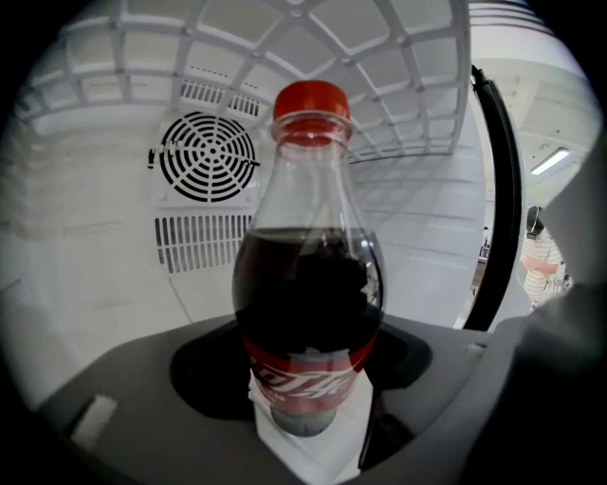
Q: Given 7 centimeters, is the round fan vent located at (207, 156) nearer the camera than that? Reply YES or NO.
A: NO
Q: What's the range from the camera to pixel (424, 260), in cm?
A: 13.7 centimeters
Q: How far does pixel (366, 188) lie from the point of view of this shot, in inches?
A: 7.0 inches
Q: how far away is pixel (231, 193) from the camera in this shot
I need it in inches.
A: 4.6 inches
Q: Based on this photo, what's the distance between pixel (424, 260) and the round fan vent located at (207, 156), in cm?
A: 24.0 centimeters
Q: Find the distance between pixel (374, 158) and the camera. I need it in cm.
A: 16.0 centimeters
